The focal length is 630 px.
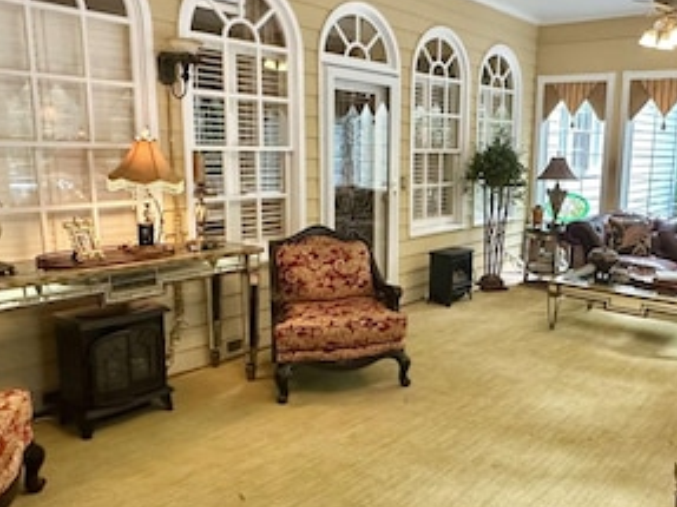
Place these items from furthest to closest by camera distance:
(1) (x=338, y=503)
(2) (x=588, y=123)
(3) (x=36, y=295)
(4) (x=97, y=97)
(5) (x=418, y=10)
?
1. (2) (x=588, y=123)
2. (5) (x=418, y=10)
3. (4) (x=97, y=97)
4. (3) (x=36, y=295)
5. (1) (x=338, y=503)

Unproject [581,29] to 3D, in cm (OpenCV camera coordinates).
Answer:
(276, -252, 666)

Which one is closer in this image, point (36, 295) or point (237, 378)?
point (36, 295)

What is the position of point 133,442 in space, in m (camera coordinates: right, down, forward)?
(-0.97, 0.94, 3.36)

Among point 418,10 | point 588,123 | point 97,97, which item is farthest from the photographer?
point 588,123

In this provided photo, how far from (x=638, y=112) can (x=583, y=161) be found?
0.87 m

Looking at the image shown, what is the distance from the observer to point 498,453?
2.99 metres

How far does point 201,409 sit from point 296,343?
0.62m

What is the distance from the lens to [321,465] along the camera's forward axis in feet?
9.85

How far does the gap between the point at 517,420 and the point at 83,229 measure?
254cm

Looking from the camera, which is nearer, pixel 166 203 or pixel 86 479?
pixel 86 479

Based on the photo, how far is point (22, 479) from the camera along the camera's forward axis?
290 cm

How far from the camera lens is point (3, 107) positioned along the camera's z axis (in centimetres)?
354

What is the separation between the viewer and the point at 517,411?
344 centimetres

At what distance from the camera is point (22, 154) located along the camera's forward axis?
3627 mm

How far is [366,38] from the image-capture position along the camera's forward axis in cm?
516

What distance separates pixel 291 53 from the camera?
458cm

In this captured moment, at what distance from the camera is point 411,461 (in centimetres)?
298

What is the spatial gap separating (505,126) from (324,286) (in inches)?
144

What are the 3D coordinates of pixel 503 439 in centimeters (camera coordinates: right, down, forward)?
(87, 96, 313)

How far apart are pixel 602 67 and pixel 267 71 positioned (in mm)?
4011

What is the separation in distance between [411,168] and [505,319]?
1.61m

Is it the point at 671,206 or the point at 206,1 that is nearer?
the point at 206,1
